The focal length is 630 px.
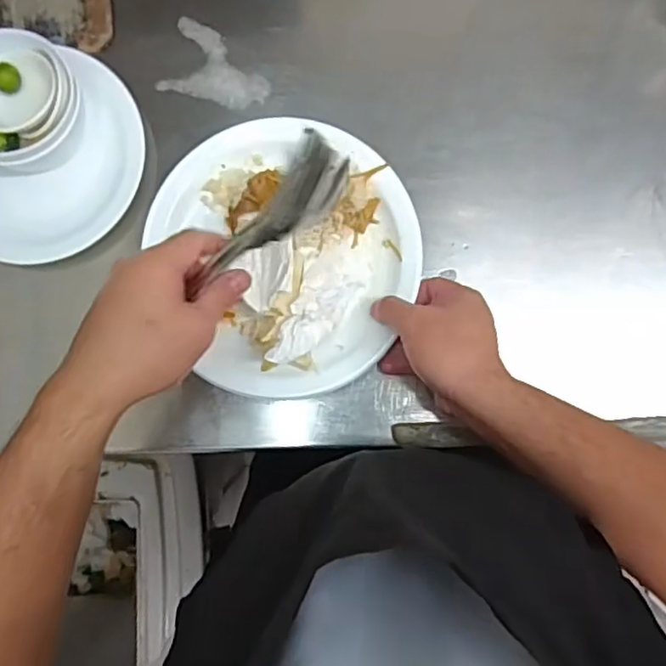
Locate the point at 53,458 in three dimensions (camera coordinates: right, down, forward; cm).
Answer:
(-15.3, 6.9, 34.5)

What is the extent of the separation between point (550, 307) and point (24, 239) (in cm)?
45.5

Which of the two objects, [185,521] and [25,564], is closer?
[25,564]

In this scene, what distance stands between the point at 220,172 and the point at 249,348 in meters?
0.15

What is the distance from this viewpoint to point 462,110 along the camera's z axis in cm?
55.7

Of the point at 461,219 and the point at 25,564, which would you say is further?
the point at 461,219

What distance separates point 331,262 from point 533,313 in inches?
7.02

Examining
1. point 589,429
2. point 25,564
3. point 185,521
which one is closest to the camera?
point 25,564

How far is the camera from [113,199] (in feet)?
1.81

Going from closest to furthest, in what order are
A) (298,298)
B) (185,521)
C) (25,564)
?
(25,564) → (298,298) → (185,521)

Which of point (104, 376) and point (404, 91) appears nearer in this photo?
point (104, 376)

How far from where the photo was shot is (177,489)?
0.73m

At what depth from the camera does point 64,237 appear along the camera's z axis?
0.55 m

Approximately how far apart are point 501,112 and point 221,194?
0.26 metres

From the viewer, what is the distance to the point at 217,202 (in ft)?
1.76

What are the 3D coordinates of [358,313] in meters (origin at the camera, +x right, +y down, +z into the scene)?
(0.022, -0.016, 0.525)

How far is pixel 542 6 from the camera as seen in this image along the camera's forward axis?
1.882ft

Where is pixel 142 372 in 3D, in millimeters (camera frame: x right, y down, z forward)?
(-113, 23, 373)

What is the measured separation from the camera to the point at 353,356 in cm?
52.3

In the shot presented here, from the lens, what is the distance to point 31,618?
0.35 metres

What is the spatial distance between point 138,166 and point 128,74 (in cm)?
9.2

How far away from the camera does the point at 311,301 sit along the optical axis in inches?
19.90

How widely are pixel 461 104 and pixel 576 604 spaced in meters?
0.43
